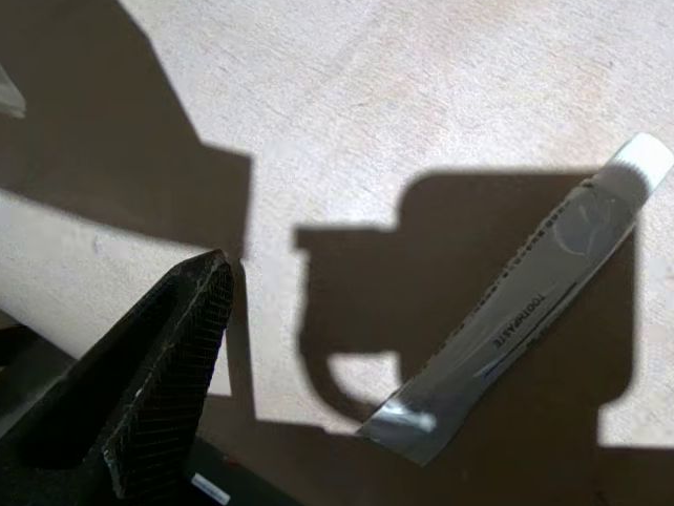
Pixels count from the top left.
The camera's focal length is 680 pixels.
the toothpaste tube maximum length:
7.7 centimeters
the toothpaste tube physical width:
1.3 centimeters
